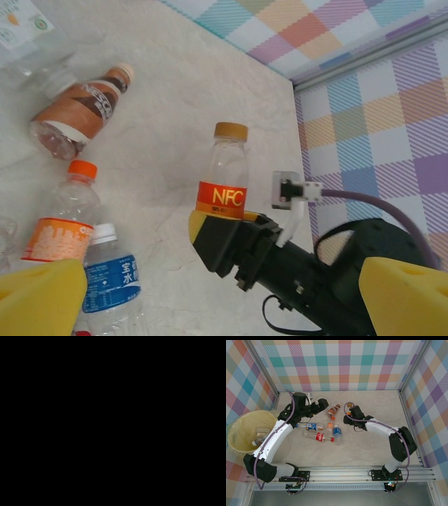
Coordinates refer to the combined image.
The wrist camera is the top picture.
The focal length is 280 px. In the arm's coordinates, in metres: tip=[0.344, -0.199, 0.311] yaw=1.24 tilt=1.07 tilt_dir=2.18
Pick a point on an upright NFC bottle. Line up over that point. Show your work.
Upright NFC bottle: pixel (226, 175)
Going straight down, the gripper lands at: (15, 267)
Gap right in the picture ≈ 0.139 m
Gap up in the picture ≈ 0.093 m
Picture right, in the arm's axes = (cos(yaw), sin(yaw)) = (cos(1.24), sin(1.24)) = (0.325, 0.946)
Picture up, in the arm's axes = (-sin(yaw), cos(yaw)) = (-0.946, 0.325)
Move = gap right × picture right + gap up × picture up = 0.139 × (0.325, 0.946) + 0.093 × (-0.946, 0.325) = (-0.043, 0.162) m
Goal = tip + move = (0.344, -0.199) + (-0.043, 0.162) = (0.301, -0.037) m
Distance to move = √((-0.043)² + 0.162²) = 0.168 m
Lined up already (within 0.02 m)? 0.168 ≥ 0.02, so no
